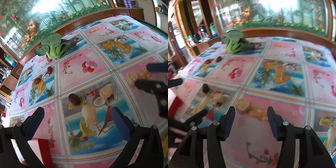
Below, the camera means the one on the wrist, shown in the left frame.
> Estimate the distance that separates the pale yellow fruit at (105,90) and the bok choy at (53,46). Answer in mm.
238
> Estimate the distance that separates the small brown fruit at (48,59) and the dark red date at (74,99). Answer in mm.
237
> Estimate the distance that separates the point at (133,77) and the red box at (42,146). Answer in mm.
232
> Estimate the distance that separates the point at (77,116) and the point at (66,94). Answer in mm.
61
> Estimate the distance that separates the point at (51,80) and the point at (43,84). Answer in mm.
39
